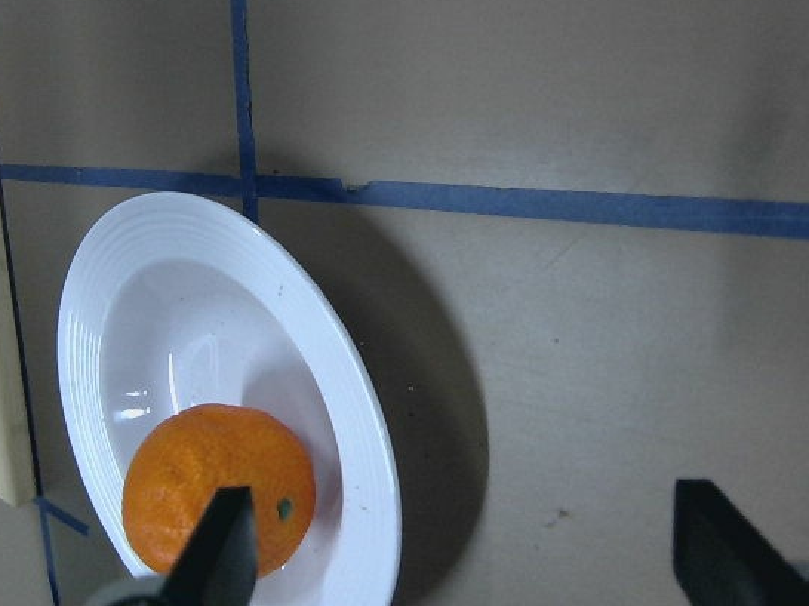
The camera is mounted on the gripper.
**Question:** In the camera image, if the gripper moves a little to the left, is it moving away from or toward the orange at (214, 446)?
**Answer:** toward

**Question:** Which way does the orange at (214, 446) travel if it's shoved outward, away from the photo's middle, left or right?
**Answer:** left

